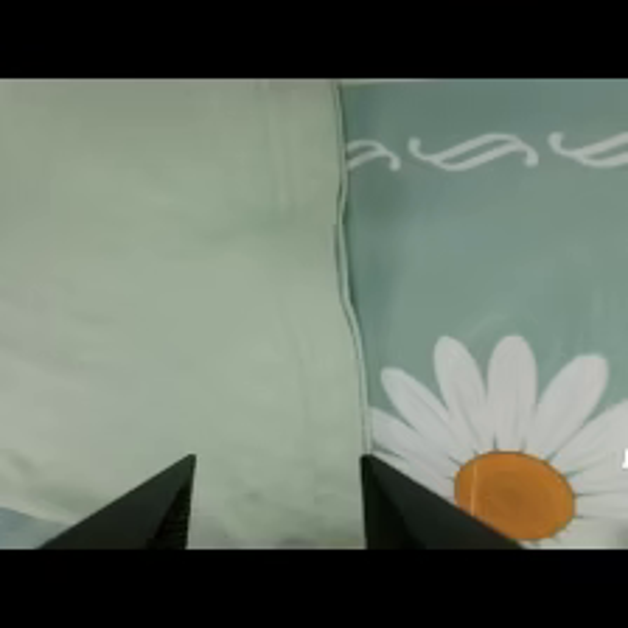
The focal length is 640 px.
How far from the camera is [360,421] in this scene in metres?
0.22

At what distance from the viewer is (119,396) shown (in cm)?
26.3

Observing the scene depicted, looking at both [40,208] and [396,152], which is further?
[40,208]

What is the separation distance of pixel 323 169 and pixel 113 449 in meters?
0.16

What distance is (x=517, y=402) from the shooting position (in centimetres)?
19.6

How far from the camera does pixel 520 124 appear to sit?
16.0 cm

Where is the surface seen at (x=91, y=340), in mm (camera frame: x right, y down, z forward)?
(-73, -4, 257)

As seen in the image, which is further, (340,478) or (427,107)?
(340,478)

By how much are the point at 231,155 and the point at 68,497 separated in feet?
0.66

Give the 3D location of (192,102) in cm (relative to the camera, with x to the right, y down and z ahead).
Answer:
(-2.4, -7.4, 19.1)

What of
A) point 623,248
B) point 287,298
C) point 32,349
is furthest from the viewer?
point 32,349

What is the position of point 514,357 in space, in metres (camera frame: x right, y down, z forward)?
(0.071, 0.002, 0.190)

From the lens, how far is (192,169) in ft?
0.66

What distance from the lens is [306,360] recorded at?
0.22m

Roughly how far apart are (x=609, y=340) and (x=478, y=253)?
1.68 inches

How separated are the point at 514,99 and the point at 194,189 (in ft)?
0.32

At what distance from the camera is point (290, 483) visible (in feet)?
0.81

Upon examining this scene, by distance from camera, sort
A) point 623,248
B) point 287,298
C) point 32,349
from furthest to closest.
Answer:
point 32,349 → point 287,298 → point 623,248

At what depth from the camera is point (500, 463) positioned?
20.9 cm

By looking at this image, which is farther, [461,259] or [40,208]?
[40,208]

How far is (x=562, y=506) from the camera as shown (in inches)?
8.13

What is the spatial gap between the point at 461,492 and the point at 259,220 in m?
0.12

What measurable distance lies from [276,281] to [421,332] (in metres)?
0.05
